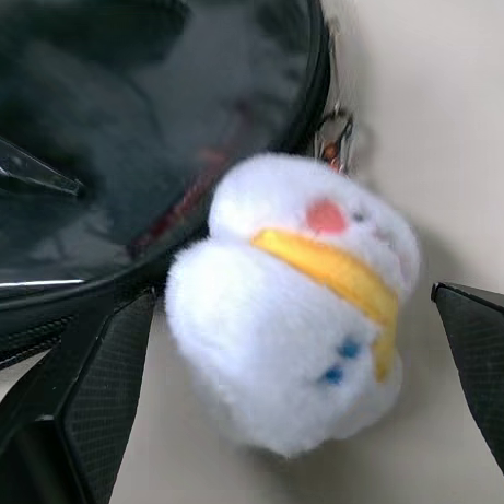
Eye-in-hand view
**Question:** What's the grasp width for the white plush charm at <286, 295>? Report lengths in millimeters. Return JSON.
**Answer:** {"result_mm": 48}

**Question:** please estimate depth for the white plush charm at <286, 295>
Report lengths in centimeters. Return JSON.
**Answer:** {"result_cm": 7.8}

